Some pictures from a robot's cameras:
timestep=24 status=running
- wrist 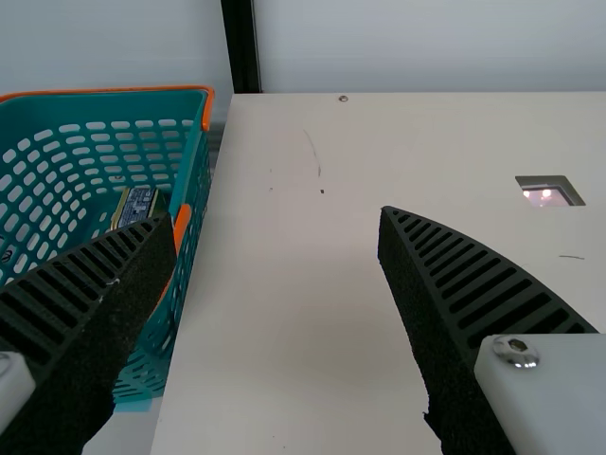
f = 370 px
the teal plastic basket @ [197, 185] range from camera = 14.6 inches
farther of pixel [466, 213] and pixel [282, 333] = pixel [466, 213]
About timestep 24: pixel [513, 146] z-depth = 18.3 inches
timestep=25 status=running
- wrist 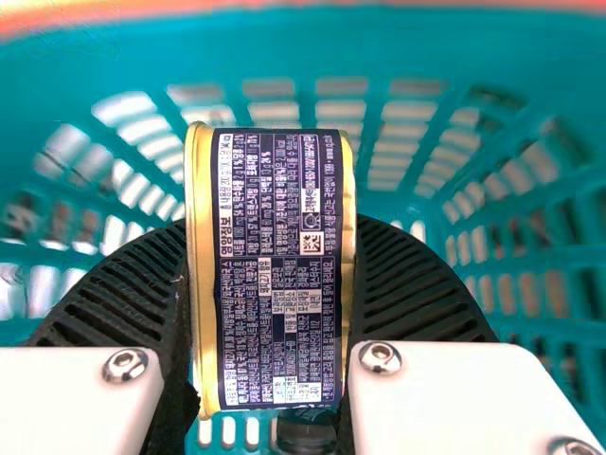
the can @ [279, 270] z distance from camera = 4.2 inches
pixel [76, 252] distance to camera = 7.2 inches
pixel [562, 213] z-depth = 6.3 inches
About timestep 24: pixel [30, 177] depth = 18.3 inches
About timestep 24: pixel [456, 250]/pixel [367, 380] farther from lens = pixel [367, 380]
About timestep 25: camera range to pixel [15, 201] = 5.9 inches
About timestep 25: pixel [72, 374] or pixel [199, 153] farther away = pixel [199, 153]
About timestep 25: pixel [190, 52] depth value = 5.3 inches
